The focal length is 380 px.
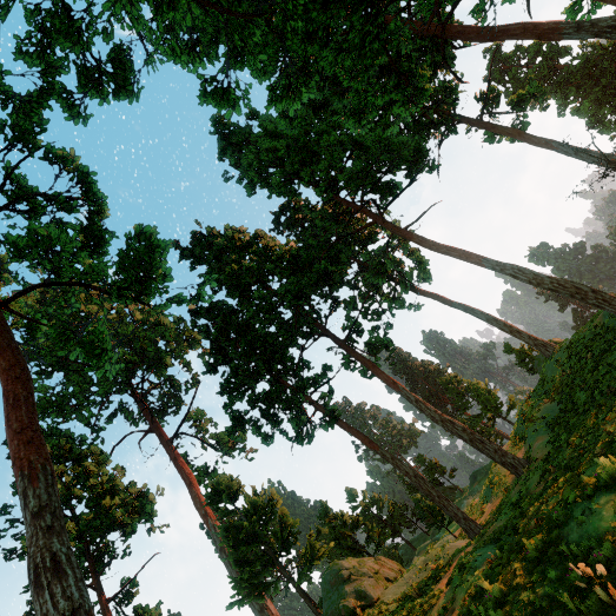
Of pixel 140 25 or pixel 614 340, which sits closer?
pixel 140 25

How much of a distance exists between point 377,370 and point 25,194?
20.7 metres

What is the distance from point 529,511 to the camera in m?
12.8

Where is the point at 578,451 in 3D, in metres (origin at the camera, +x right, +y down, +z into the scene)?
(10.09, 5.41, 14.60)

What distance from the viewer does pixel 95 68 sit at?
42.7ft

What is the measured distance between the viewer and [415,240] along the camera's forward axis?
22.7 m

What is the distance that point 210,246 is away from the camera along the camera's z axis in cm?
3041

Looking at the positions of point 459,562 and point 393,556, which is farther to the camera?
point 393,556

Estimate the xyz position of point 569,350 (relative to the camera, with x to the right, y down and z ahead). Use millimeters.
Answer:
(16433, 2725, 24797)

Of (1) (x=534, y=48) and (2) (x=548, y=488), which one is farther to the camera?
(1) (x=534, y=48)

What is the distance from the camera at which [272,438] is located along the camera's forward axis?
84.4 ft

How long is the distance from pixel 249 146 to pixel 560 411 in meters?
26.4

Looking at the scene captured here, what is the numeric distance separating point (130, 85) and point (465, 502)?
47318 mm

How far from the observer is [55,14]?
1060cm

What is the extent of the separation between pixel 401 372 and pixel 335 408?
47380mm

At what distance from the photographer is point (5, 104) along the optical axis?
35.0 ft

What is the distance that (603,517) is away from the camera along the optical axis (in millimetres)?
8865

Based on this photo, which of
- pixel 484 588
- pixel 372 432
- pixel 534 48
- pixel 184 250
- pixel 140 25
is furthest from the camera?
pixel 372 432

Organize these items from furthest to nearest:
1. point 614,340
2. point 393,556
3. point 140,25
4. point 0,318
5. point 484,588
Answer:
point 393,556
point 614,340
point 140,25
point 484,588
point 0,318

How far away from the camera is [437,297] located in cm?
3175

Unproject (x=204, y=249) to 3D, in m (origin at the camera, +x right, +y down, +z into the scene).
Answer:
(-8.75, -4.89, 31.22)

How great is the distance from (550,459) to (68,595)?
17.7 m

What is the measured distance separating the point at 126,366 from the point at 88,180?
27.6 meters
